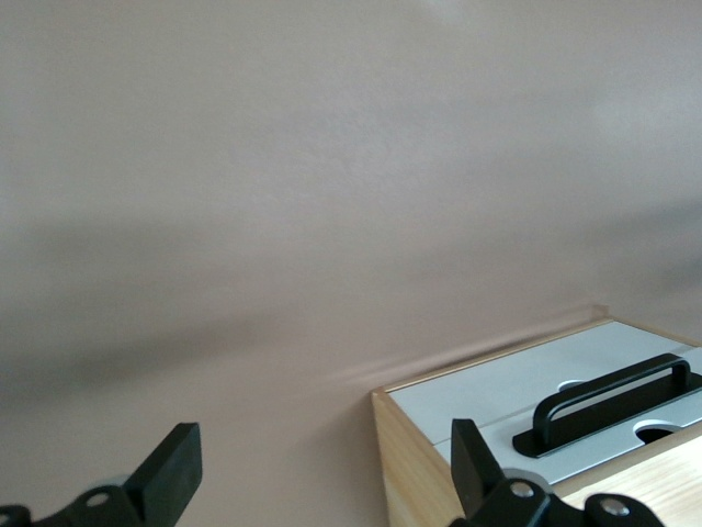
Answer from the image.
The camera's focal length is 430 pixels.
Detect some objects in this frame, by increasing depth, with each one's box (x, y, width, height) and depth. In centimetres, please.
black handle: [533, 354, 158, 93]; 34.4 cm
wooden box: [372, 318, 330, 209]; 43.1 cm

